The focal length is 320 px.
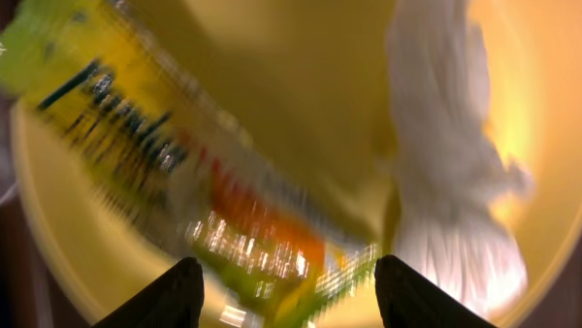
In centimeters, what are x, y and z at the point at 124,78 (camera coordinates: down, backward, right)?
(-2.5, -9.0, -4.8)

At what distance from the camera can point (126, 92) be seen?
0.091m

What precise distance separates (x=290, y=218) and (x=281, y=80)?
48mm

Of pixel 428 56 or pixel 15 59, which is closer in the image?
pixel 15 59

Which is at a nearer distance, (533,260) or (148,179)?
(148,179)

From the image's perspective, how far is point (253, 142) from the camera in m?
0.112

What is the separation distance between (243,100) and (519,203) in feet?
0.356

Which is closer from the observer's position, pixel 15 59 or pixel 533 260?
pixel 15 59

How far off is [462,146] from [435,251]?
0.124ft

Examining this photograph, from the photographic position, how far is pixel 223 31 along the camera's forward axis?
103 millimetres

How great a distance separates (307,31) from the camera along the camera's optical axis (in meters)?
0.107

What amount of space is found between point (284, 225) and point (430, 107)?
64mm

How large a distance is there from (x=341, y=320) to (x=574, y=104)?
114mm

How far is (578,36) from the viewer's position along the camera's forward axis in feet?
0.333

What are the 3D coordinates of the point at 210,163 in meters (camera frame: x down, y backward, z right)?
(0.000, -0.101, -0.026)

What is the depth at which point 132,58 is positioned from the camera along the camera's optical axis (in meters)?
0.089

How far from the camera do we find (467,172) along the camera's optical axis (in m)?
0.108

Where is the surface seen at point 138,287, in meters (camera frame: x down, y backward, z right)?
(0.044, -0.111, -0.055)

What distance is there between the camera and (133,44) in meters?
0.088

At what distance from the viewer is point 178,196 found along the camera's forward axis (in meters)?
0.101

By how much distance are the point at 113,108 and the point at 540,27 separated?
0.139 meters
